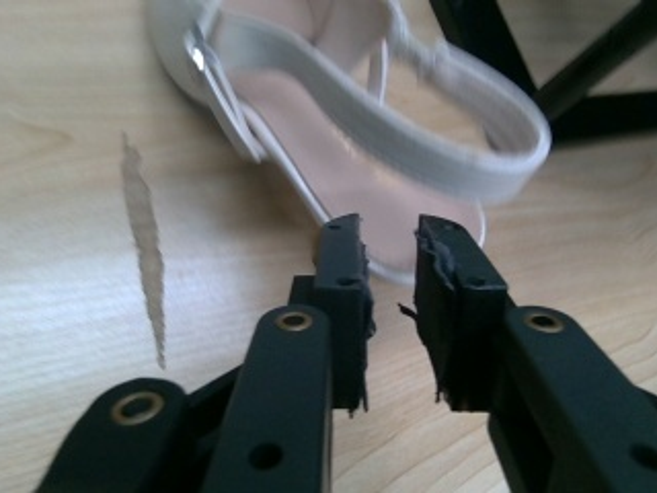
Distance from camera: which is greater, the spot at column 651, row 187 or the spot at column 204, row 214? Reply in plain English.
The spot at column 651, row 187.
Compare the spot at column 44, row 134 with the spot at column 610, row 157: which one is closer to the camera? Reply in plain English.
I'd say the spot at column 44, row 134.
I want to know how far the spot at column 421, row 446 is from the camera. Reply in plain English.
Estimated at 17.6cm.
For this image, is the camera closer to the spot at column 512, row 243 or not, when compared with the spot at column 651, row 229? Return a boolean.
True
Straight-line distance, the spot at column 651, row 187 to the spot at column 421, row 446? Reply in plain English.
~22.4cm
